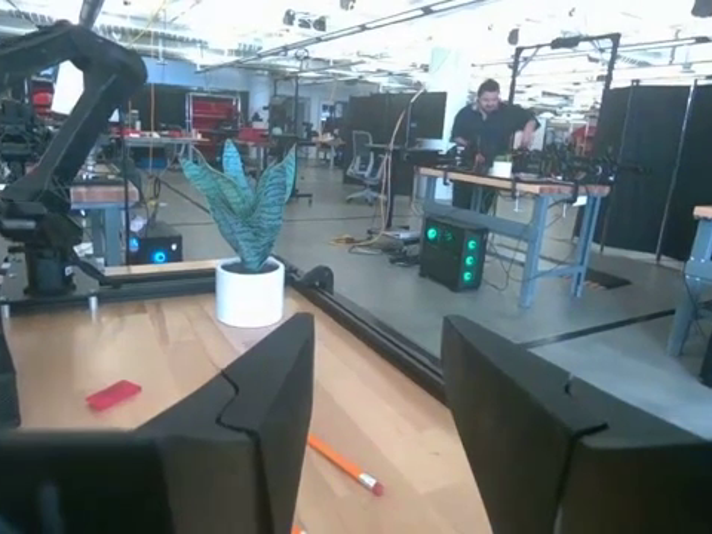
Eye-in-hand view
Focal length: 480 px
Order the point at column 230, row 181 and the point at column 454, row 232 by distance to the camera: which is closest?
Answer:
The point at column 230, row 181.
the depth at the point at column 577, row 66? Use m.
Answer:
Approx. 4.55 metres.
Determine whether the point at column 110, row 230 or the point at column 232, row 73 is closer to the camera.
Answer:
The point at column 110, row 230.
